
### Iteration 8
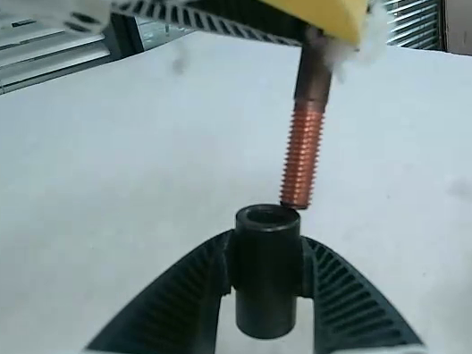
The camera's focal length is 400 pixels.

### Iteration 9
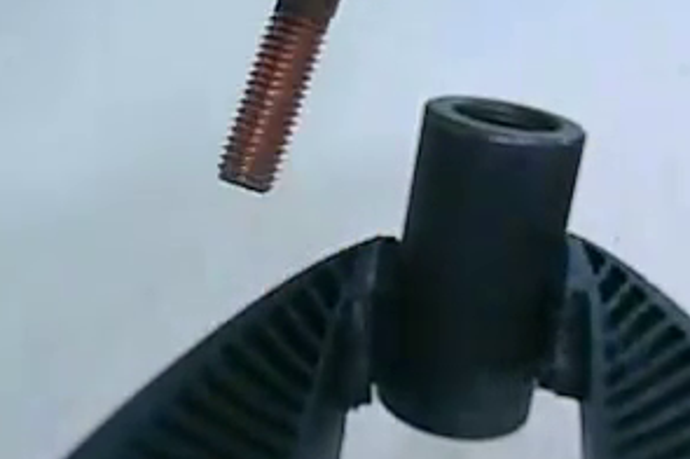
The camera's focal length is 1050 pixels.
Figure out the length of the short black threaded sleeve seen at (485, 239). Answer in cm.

about 3.9 centimetres

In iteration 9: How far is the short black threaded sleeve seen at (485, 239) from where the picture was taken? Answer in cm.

about 11.7 centimetres

